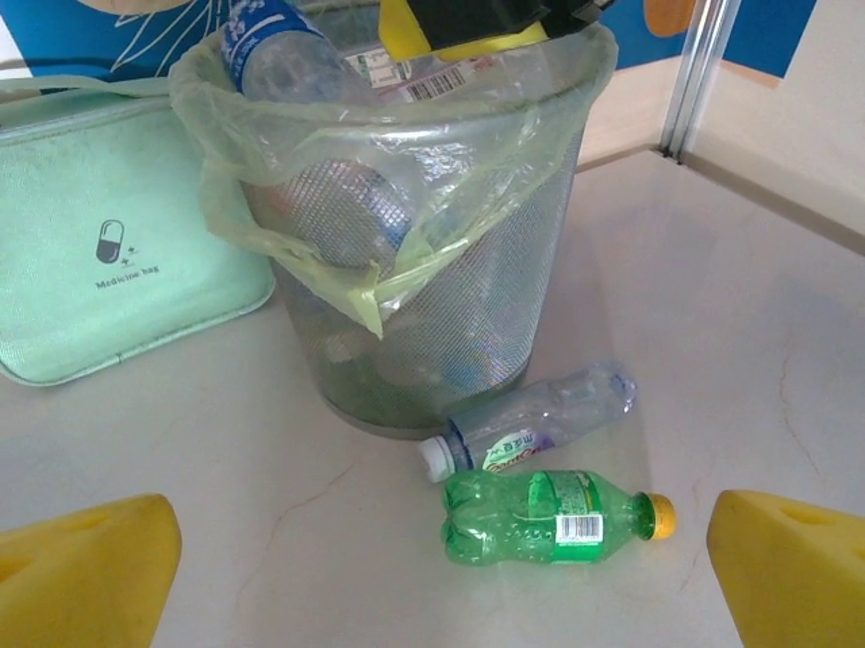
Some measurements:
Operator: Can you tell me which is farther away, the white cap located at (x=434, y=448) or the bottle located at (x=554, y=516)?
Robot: the white cap
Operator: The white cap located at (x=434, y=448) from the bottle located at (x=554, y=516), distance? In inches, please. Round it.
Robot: approx 4 in
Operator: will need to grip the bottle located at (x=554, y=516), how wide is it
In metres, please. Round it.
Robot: Probably around 0.06 m.
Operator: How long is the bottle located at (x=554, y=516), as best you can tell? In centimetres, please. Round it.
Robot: It's 16 cm long.
